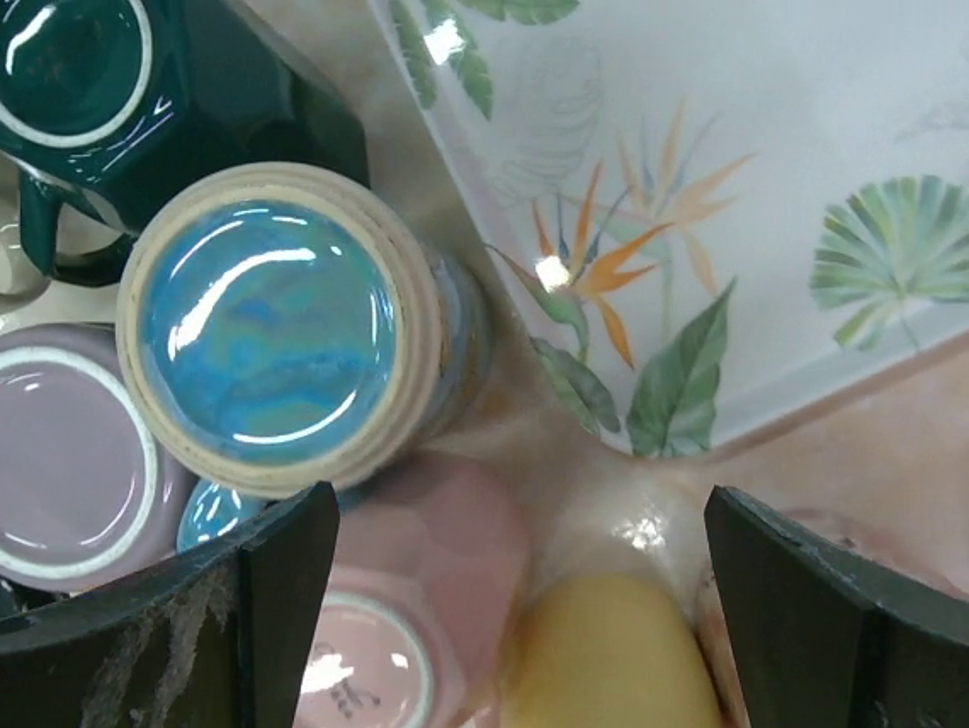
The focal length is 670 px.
(1) Is it untrue that the pink mug at (430, 553) is not left of the dark green mug at (128, 101)?
[A] no
[B] yes
Solution: A
(2) Of two statements, 'the dark green mug at (128, 101) is left of the centre' and 'the dark green mug at (128, 101) is right of the centre', which is true, the first or the second?
[A] the second
[B] the first
Solution: B
(3) If an object sitting exactly at the photo's centre swapped places with the leaf-patterned tray at (740, 204), which way would that object move, right or left?
[A] right
[B] left
Solution: A
